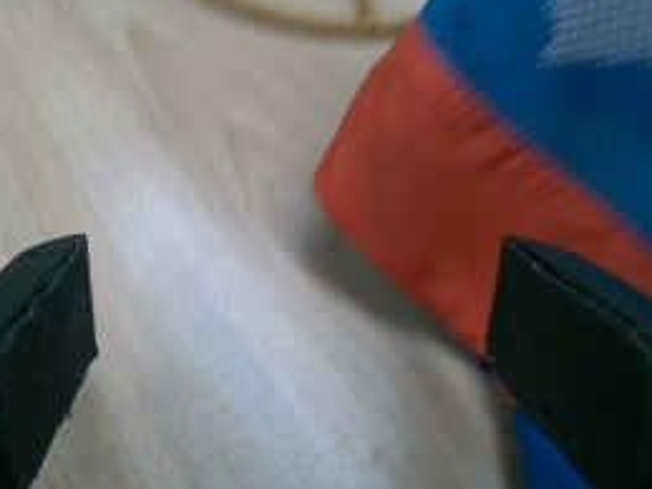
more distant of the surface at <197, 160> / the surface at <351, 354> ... the surface at <197, 160>
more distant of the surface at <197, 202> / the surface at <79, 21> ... the surface at <79, 21>
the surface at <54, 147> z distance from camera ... 0.142 m
